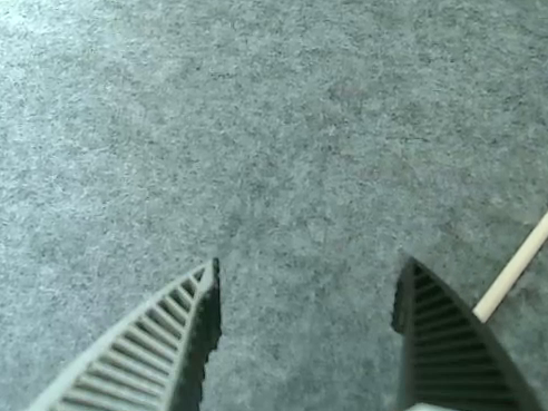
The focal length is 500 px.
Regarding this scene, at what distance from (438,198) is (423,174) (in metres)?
0.012

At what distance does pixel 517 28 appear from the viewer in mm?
256

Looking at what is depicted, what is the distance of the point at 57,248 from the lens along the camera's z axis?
0.654 feet

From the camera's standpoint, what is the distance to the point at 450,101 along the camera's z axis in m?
0.236

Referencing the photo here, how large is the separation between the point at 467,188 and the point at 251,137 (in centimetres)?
9.6

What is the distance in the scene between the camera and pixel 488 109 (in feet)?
0.771

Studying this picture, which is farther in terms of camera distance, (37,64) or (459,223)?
(37,64)

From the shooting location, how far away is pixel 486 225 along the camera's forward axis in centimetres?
21.1

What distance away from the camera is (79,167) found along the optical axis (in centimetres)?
21.4

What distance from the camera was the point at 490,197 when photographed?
21.6 cm

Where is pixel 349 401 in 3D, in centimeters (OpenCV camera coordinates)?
(2.7, 6.9, 18.1)

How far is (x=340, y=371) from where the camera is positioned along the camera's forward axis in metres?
0.185

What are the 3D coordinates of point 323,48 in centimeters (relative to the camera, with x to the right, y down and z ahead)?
(2.4, -7.7, 24.5)

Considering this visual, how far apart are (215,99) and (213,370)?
4.66 inches

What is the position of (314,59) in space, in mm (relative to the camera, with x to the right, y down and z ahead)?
(20, -70, 242)

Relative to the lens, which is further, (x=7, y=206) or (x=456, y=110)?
(x=456, y=110)

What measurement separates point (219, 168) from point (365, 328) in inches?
3.47

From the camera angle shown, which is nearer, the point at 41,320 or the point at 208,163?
the point at 41,320

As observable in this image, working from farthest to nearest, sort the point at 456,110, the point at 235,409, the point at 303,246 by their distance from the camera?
the point at 456,110
the point at 303,246
the point at 235,409

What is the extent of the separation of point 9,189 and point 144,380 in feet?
0.503

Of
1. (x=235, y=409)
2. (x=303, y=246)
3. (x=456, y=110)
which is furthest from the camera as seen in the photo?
(x=456, y=110)

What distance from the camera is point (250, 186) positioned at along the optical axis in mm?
213
